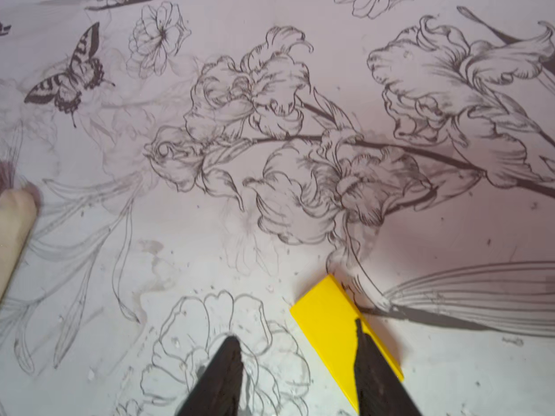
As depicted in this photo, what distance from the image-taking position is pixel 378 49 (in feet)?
0.63

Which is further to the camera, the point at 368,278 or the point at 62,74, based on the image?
the point at 62,74

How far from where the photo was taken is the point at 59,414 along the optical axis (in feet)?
0.74

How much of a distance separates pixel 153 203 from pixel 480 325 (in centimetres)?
21.8

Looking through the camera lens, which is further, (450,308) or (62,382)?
(62,382)

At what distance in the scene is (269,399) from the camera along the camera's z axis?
0.19 m

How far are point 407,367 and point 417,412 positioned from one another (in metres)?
0.12

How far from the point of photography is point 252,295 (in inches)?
7.74

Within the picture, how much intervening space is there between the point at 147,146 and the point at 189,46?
3.15 inches

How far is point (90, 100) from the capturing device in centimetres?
25.3

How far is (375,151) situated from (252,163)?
82 mm

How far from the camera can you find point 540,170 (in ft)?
0.52

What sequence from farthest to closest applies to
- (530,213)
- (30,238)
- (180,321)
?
1. (30,238)
2. (180,321)
3. (530,213)

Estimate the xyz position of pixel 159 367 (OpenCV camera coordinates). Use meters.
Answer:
(-0.075, 0.095, 0.209)

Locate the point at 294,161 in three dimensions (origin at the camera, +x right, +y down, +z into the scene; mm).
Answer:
(12, -30, 199)

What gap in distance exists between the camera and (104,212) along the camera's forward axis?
0.771ft

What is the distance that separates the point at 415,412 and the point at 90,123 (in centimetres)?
27.8

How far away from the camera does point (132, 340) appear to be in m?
0.22

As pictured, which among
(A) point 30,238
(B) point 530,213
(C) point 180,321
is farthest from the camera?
(A) point 30,238

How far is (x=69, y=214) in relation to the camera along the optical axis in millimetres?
244

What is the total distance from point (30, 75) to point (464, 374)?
1.285 feet

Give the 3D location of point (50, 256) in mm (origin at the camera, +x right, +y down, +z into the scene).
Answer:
(-172, 33, 244)

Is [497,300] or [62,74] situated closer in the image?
[497,300]
